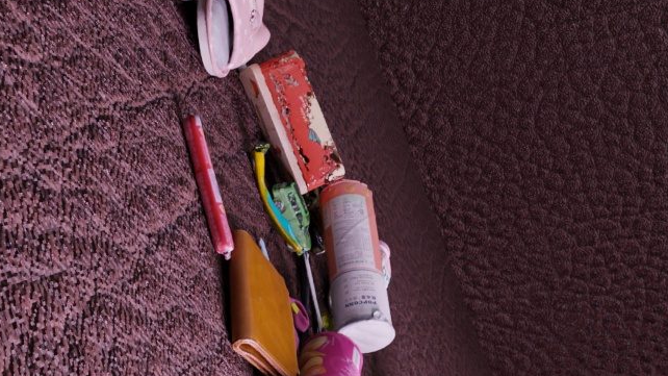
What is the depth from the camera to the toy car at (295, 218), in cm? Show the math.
Edges: (274, 184), (310, 249)
True span across the line of sight ≈ 9.0 cm
Apparent span = sqrt((310 - 274)^2 + (249 - 184)^2) = 74 px
Focal length ≈ 950 px
Distance = focal length * true span / apparent span = 950 * 9.0 / 74 = 115.5 cm
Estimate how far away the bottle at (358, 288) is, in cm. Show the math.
Edges: (380, 241), (380, 319)
True span across the line of sight ≈ 10.8 cm
Apparent span = 319 - 241 = 78 px
Distance = focal length * true span / apparent span = 950 * 10.8 / 78 = 131.5 cm
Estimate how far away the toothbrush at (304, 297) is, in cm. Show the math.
Edges: (302, 253), (308, 339)
True span across the line of sight ≈ 10.0 cm
Apparent span = sqrt((308 - 302)^2 + (339 - 253)^2) = 86 px
Distance = focal length * true span / apparent span = 950 * 10.0 / 86 = 110.5 cm
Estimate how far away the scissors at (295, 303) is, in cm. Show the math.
Edges: (263, 238), (301, 334)
True span across the line of sight ≈ 10.9 cm
Apparent span = sqrt((301 - 263)^2 + (334 - 238)^2) = 103 px
Distance = focal length * true span / apparent span = 950 * 10.9 / 103 = 100.5 cm
